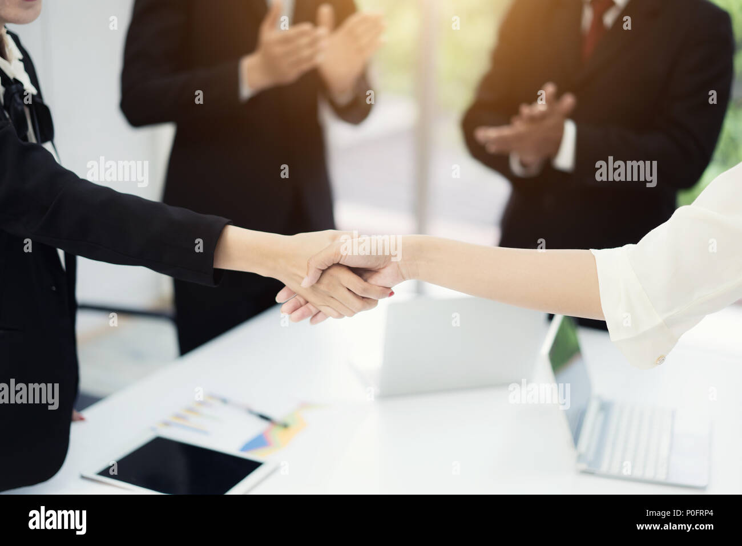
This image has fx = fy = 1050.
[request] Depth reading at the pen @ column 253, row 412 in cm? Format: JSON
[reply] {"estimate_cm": 148}
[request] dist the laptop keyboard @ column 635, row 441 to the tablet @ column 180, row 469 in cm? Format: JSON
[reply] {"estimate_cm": 60}
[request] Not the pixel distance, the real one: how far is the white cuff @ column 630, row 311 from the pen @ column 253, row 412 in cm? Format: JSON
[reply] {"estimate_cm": 54}
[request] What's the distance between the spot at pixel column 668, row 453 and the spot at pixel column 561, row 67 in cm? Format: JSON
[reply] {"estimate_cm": 99}
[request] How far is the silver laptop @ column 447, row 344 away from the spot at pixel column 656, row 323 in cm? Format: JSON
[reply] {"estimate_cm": 37}
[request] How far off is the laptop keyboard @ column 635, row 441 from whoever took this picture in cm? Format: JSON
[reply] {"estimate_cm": 140}
